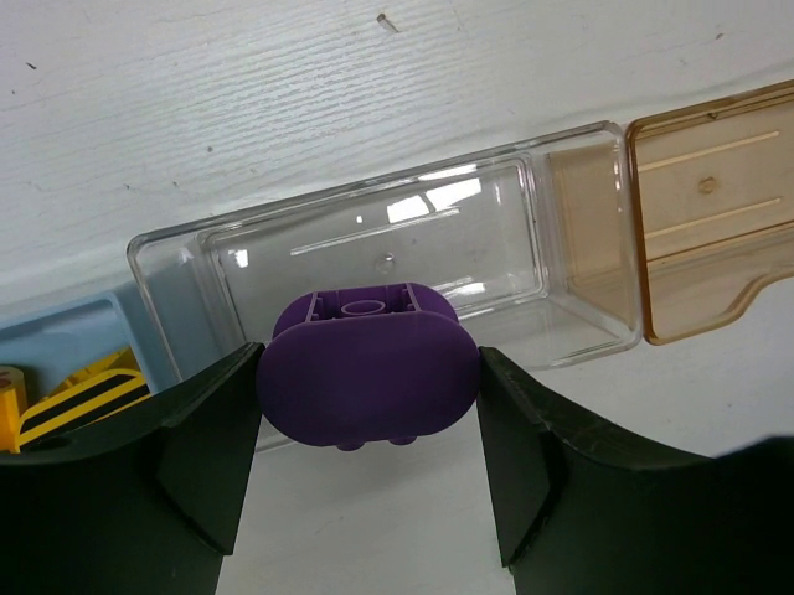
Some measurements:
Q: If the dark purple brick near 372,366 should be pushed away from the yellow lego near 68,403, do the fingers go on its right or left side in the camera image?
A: left
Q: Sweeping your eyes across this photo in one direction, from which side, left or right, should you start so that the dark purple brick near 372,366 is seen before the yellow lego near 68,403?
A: right
